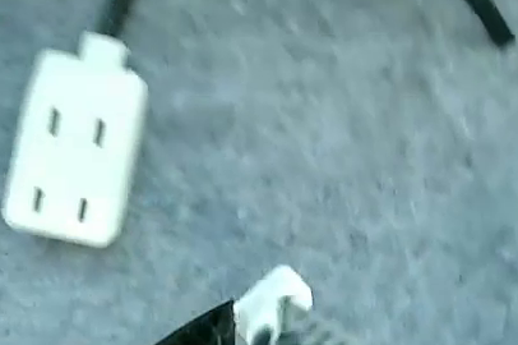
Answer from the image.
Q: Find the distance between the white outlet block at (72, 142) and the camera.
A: 6.1 in
